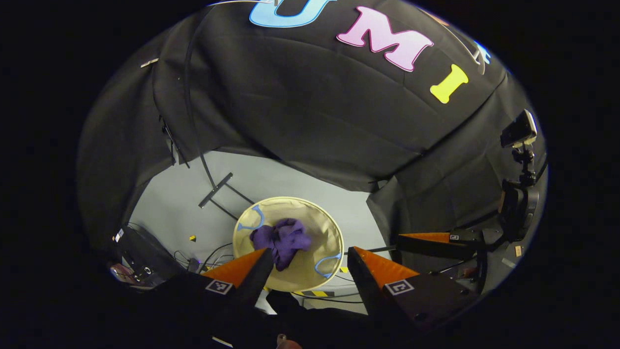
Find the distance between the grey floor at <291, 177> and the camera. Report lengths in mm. I'd estimate 1076 mm.
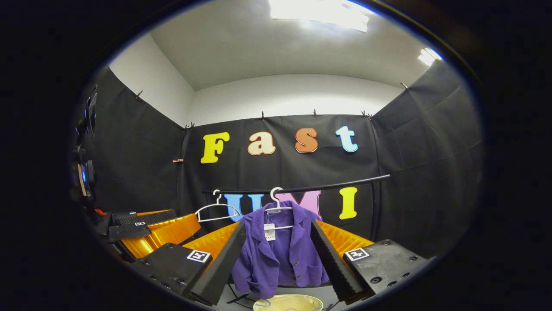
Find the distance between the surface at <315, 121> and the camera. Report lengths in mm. I'd estimate 1229 mm.
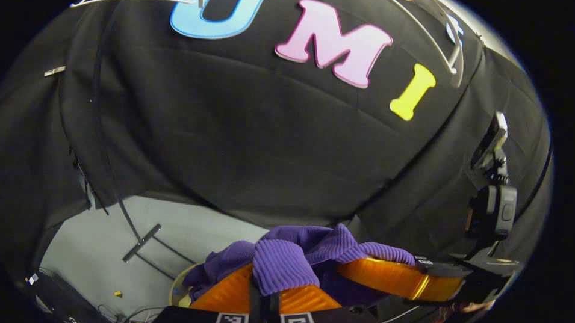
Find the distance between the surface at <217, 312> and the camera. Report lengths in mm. I'd estimate 60 mm.
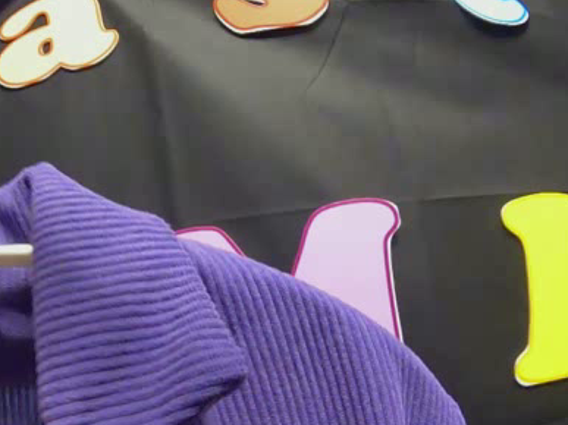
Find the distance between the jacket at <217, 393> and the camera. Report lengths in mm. I'd estimate 111 mm.
